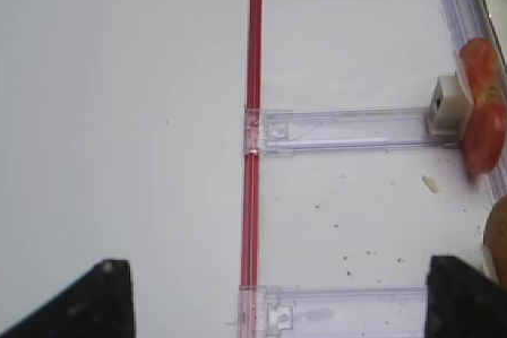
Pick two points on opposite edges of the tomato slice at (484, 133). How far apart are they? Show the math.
Actual size ≈ 4.3 cm
Edges: (484, 104), (484, 173)
Size in pixels = 173 - 104 = 69 px
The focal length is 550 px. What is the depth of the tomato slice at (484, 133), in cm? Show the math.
Depth = focal length * actual size / size in pixels = 550 * 4.3 / 69 = 34.3 cm
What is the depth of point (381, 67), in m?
0.431
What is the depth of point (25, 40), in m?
0.459
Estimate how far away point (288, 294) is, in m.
0.332
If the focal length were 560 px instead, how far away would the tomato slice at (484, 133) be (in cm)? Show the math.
Depth = focal length * actual size / size in pixels = 560 * 4.3 / 69 = 34.9 cm
